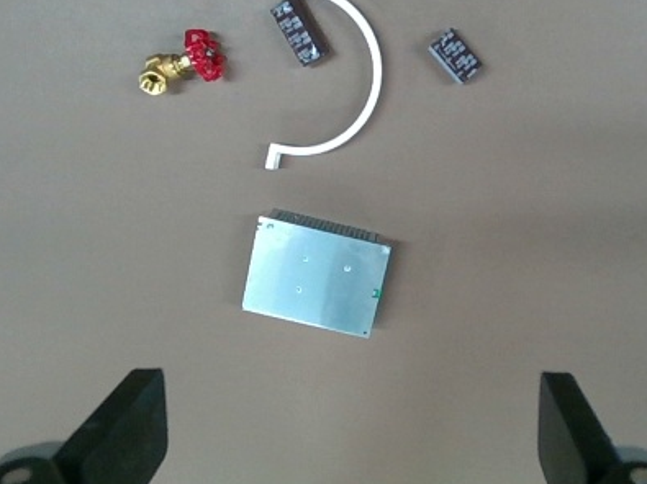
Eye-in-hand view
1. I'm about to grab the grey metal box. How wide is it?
Around 13.0 cm, I'd say.
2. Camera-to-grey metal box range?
Roughly 61.7 cm.
